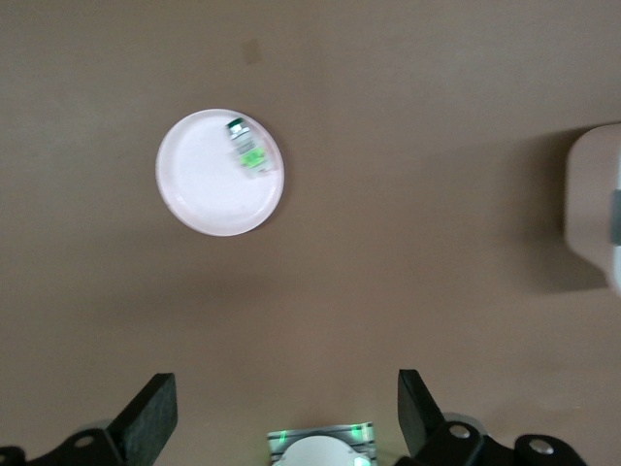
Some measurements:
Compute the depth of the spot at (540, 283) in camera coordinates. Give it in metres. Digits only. 0.607
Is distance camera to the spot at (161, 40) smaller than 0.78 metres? Yep.
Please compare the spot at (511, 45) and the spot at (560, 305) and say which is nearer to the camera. spot at (511, 45)
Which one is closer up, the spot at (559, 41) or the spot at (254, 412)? spot at (559, 41)
